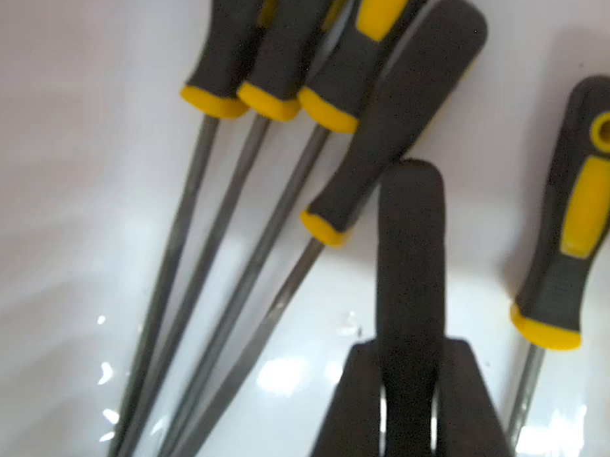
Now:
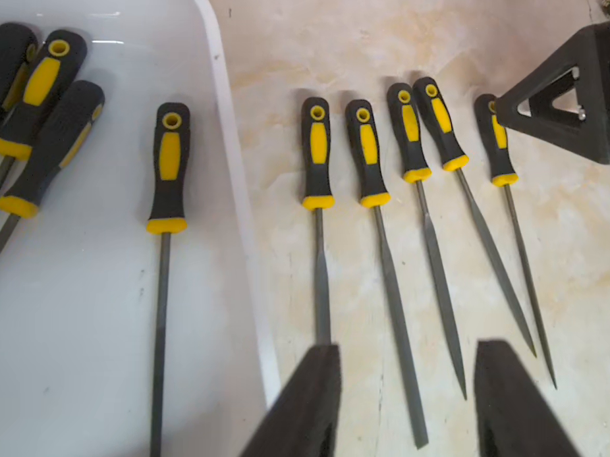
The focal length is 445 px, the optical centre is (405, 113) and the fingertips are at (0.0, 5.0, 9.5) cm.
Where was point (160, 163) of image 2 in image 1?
[564, 219]
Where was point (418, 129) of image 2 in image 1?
out of view
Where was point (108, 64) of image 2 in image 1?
out of view
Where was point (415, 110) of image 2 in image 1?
out of view
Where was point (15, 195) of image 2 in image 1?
[321, 213]
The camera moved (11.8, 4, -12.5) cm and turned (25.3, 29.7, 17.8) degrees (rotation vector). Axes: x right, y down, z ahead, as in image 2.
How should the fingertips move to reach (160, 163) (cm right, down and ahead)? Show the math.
Same point in image 1: (564, 219)
Lens distortion: small
With the camera's turn undone = (564, 219) rotated by (-25.3, -29.7, -17.8) degrees = (396, 423)
Parallax in y = 423 − 163 = 260 px
Pixels from centre = 423 − 113 = 310 px
Depth = (focal length × move down − pixels from centre × move ahead) / parallax = (445 × 4 − 310 × (-12.5)) / 260 = (1780 − (-3875)) / 260 = 5655 / 260 = 21.8 cm
Right of the camera ≈ -12.1 cm
Down from the camera ≈ 2.3 cm
From the fingertips = (right, down, depth) − fingertips = (-12.1, 2.3, 21.8) − (0.0, 5.0, 9.5) = (-12.1, -2.7, 12.3) cm
Between the fingers? no
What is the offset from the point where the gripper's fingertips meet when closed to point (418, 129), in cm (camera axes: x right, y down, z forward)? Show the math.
Same point in image 1: out of view, so can't triangulate
Depth by eye ≈ 28.3 cm
Right of the camera = (x − centre x) × depth / focal length = (418 − 405) × 28.3 / 445 = 0.8 cm
Down from the camera = (y − centre y) × depth / focal length = (129 − 113) × 28.3 / 445 = 1.0 cm
From the fingertips = (right, down, depth) − fingertips = (0.8, 1.0, 28.3) − (0.0, 5.0, 9.5) = (0.8, -4.0, 18.8) cm
Between the fingers? no
